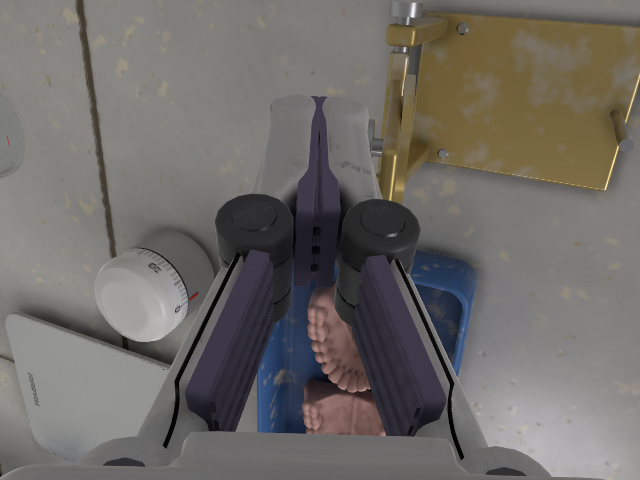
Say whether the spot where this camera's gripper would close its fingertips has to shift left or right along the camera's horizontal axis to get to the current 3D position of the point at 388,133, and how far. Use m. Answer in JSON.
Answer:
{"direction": "right", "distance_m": 0.018}

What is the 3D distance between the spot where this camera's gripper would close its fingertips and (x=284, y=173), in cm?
2.5

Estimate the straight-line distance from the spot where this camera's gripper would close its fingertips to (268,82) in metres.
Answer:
0.196

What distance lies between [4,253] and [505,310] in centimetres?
42.6

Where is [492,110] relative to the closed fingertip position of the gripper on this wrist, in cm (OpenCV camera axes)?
(8.7, -4.6, 13.2)

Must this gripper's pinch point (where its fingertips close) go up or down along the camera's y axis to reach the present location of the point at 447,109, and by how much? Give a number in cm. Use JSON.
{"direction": "up", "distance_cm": 4.8}

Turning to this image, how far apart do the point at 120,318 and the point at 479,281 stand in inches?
9.04

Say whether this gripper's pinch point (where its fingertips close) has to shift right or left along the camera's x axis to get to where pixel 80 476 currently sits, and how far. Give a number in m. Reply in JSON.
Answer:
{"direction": "left", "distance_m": 0.023}

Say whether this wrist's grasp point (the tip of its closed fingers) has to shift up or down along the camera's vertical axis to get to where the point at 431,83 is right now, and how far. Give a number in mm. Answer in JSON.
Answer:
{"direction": "up", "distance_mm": 61}

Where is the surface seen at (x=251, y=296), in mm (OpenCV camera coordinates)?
(-11, 9, 89)

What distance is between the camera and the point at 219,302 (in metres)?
0.088

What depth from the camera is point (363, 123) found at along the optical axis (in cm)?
12.9

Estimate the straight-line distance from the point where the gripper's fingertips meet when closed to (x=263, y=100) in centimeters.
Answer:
19.9

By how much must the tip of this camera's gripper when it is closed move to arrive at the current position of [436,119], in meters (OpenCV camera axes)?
(0.061, -0.044, 0.144)

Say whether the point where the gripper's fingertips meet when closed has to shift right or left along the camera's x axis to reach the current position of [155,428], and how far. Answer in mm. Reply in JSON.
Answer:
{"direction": "left", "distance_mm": 23}

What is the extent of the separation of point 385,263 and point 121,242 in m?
0.360

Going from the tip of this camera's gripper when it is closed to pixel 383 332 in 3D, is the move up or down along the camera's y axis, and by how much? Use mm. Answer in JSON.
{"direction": "down", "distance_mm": 34}

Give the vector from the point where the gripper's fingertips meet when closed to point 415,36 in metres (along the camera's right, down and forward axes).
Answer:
(0.038, -0.059, 0.071)

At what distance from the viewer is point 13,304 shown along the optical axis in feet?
1.662

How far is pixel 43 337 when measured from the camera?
47.6 centimetres
